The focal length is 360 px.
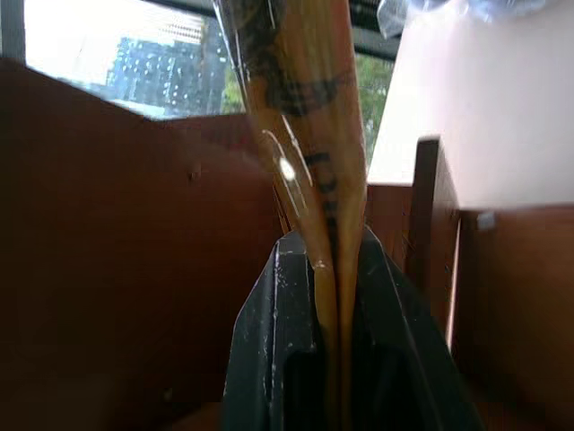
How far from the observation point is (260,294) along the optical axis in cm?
6.6

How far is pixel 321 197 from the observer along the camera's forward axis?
0.063 meters

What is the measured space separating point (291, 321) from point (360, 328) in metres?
0.012

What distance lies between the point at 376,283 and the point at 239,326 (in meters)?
0.026

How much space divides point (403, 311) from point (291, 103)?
0.041 m

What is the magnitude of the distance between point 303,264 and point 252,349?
0.019 m

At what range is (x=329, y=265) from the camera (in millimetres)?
62

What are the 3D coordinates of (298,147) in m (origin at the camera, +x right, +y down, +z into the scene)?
(0.002, -0.012, 0.063)

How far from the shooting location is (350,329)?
2.42 inches

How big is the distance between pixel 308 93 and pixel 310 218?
0.022 metres

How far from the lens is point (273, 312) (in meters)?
0.061

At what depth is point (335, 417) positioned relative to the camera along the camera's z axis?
62 mm

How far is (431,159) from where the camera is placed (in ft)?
0.522

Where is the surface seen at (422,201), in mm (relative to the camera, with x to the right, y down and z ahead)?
(61, -7, 159)

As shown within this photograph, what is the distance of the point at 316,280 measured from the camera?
2.47 inches

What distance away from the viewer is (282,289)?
63mm

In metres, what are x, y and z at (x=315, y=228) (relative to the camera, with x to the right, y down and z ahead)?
(0.005, 0.002, 0.063)
